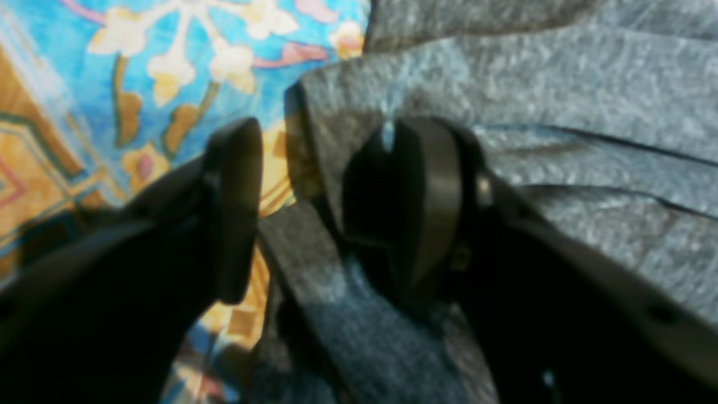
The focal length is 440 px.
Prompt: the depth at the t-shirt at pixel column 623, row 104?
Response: That's 5.9 in.

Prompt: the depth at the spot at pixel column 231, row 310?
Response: That's 5.6 in.

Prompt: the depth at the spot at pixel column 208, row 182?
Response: That's 3.5 in.

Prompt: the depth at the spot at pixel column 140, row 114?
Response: That's 5.4 in.

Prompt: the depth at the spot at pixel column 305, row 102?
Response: That's 5.7 in.

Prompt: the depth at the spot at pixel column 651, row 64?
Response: That's 6.1 in.

